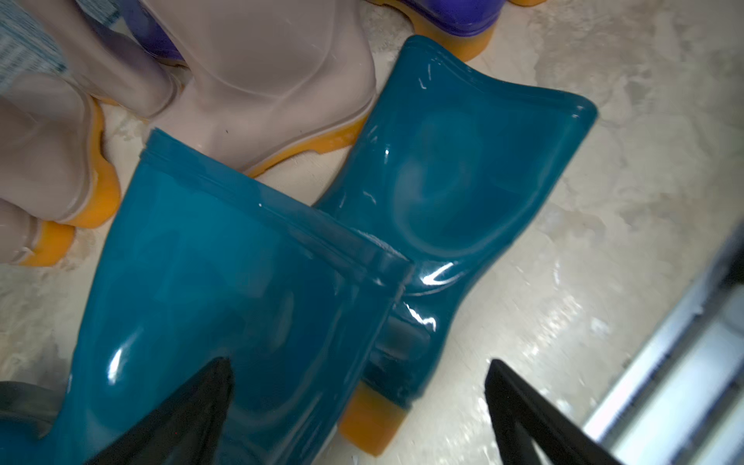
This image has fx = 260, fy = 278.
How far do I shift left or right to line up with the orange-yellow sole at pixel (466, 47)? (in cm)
right: 10.1

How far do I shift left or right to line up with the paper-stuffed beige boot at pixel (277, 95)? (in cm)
left: 6.3

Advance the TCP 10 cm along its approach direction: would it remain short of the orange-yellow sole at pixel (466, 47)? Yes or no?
yes

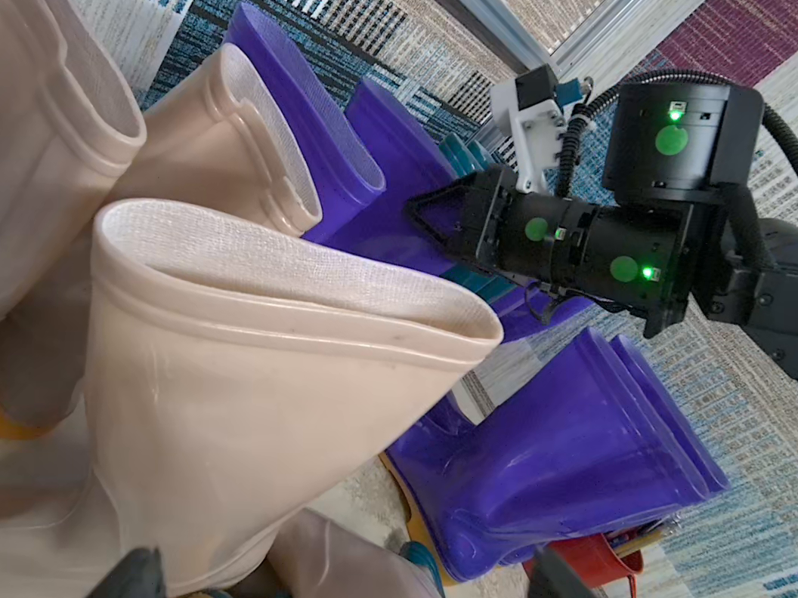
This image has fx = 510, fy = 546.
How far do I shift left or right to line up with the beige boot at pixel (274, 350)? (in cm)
left: 2.5

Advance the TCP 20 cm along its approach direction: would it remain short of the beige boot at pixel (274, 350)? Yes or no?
no

